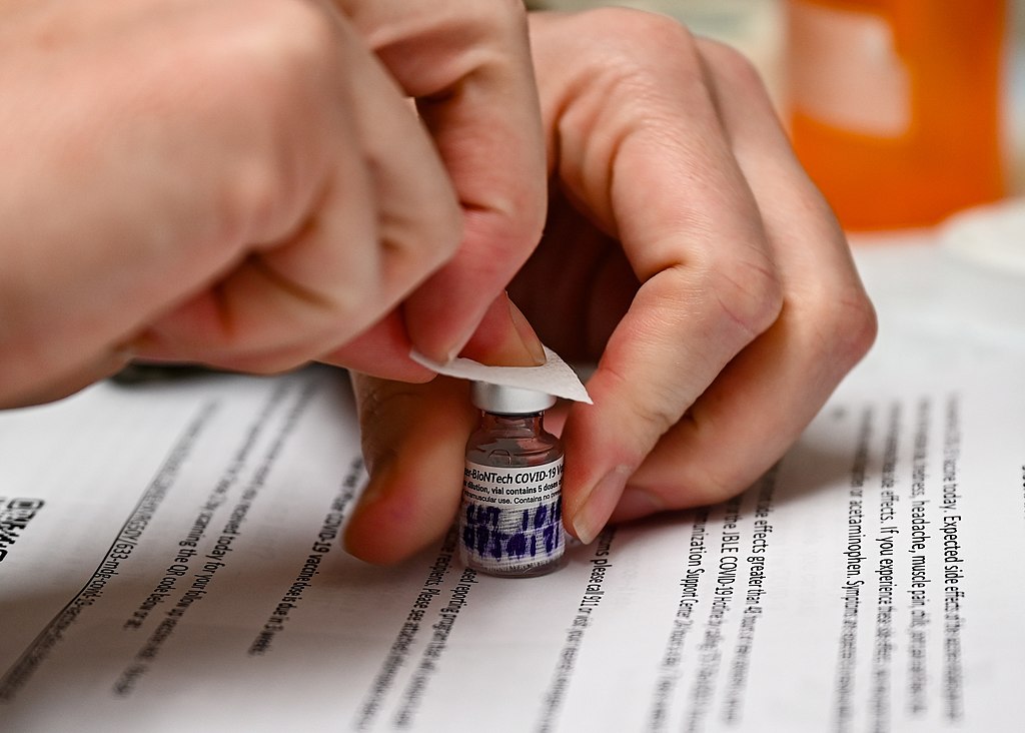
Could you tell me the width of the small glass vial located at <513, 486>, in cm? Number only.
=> 1.5
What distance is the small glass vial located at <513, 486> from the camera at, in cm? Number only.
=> 27.5
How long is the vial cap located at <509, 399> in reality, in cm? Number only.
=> 1.3
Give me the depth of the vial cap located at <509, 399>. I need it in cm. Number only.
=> 27.2
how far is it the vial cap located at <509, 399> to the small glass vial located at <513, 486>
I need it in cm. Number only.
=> 1.4
